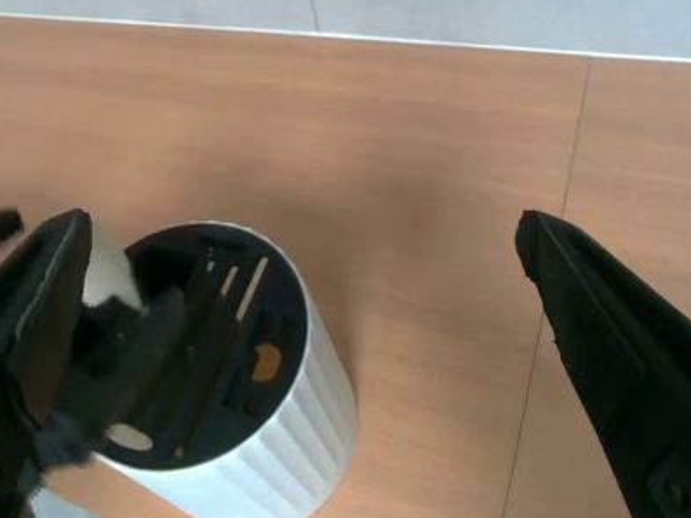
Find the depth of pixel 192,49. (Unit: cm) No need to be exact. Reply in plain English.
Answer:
In camera coordinates, pixel 192,49 has a depth of 78 cm.
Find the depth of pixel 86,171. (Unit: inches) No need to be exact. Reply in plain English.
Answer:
Pixel 86,171 is at a depth of 27 in.
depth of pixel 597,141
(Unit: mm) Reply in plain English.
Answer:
The depth of pixel 597,141 is 636 mm.
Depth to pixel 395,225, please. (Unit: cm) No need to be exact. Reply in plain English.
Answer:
The z-distance from the camera to pixel 395,225 is 60 cm.
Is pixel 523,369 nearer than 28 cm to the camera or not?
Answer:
no
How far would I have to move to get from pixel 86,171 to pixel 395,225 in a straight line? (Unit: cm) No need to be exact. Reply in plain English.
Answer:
The distance of pixel 86,171 from pixel 395,225 is about 41 cm.
